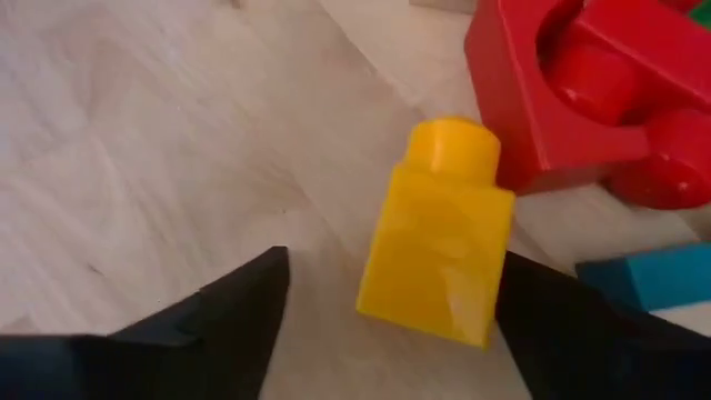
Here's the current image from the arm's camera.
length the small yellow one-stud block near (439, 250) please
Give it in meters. 0.053 m.
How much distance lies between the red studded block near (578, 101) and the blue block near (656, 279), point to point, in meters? 0.049 m.
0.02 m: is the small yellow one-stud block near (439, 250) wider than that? Yes.
